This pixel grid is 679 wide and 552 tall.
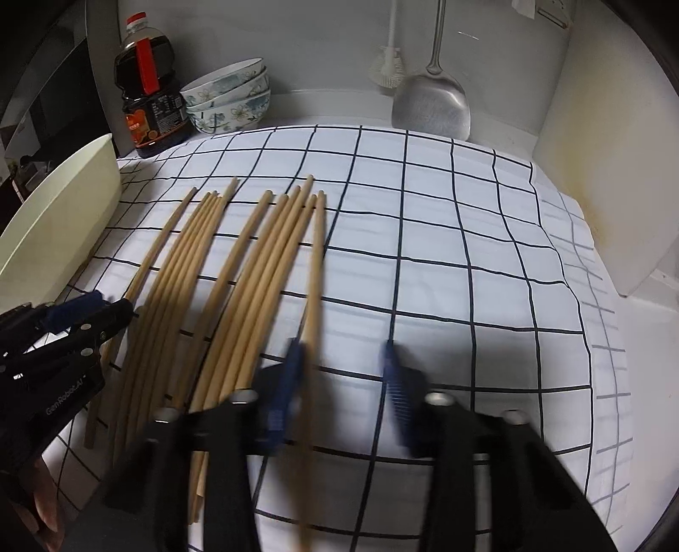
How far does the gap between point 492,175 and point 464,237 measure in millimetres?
104

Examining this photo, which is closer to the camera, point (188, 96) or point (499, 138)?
point (188, 96)

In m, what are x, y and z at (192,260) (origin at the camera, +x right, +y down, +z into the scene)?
(-0.102, -0.020, 0.158)

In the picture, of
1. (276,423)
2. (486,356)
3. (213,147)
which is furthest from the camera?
(213,147)

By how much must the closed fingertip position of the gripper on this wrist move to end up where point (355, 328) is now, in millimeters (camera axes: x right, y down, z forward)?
(7, -16, 7)

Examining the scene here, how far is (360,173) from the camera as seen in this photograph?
216 millimetres

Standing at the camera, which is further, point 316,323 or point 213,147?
point 213,147

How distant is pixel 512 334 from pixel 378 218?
12.1 cm

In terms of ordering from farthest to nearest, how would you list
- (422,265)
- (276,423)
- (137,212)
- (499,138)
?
(499,138), (137,212), (422,265), (276,423)

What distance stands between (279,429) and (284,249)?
118 mm

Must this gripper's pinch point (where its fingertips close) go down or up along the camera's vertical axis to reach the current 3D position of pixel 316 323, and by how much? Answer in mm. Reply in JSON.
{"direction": "up", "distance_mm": 18}

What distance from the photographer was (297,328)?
0.135 m

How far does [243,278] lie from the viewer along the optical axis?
14.9 centimetres

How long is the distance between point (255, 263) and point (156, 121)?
32.6 cm

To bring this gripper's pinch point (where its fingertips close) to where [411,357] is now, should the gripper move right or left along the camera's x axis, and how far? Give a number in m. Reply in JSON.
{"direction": "right", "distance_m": 0.034}

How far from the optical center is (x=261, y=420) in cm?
7.1

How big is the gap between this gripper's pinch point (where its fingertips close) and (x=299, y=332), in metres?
0.027

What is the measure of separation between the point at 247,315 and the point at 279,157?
0.170 m

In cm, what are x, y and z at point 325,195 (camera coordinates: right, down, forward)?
(-1.2, -7.4, 19.8)

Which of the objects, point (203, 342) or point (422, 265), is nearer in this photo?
point (203, 342)

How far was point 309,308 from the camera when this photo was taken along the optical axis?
0.141 meters

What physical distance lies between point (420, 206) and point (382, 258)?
0.066 meters

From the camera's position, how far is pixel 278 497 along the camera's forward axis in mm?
86

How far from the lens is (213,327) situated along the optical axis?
0.133 metres

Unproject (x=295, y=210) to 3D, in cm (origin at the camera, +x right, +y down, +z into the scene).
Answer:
(-3.4, -5.8, 18.4)

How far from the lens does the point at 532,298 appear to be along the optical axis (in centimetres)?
14.1

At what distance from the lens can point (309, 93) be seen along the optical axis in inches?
11.83
